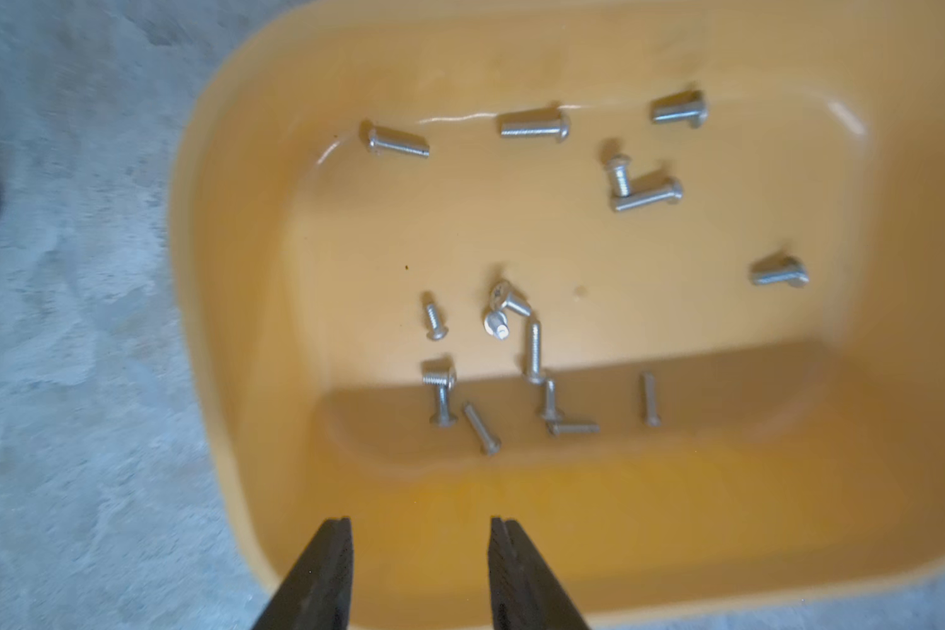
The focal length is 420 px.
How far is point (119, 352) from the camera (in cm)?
16.5
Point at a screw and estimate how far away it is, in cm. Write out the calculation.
Position in the image: (492, 445)
Opposite edges: (463, 408), (496, 452)
Span in the image = sqrt((496 - 463)^2 + (452 - 408)^2) = 55 px
Actual span: about 2.3 cm
Distance = focal length * actual span / span in the image = 420 * 2.3 / 55 = 17.6 cm
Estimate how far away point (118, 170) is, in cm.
14.8
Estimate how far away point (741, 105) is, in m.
0.15
